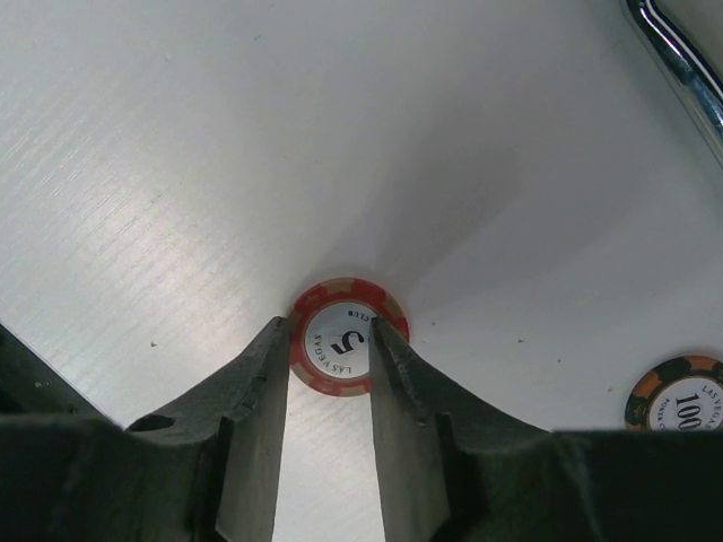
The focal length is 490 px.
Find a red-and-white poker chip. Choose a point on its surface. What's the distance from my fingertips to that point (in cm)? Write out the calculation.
Where the fingertips would meet: at (329, 326), depth ≈ 14.9 cm
Red-and-white poker chip: at (336, 309), depth ≈ 15.0 cm
Ahead = object depth - fingertip depth = 15.0 - 14.9 = 0.1 cm
Right of the fingertips ≈ 0.2 cm
Down from the fingertips ≈ -0.5 cm
Total distance = √(ahead² + right² + down²) = √(0.1² + 0.2² + (-0.5)²) = 0.5 cm
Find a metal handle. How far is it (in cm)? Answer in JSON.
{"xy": [698, 85], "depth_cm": 13.0}
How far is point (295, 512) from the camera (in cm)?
17.5
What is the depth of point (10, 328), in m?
0.15
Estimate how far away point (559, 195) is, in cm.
14.5
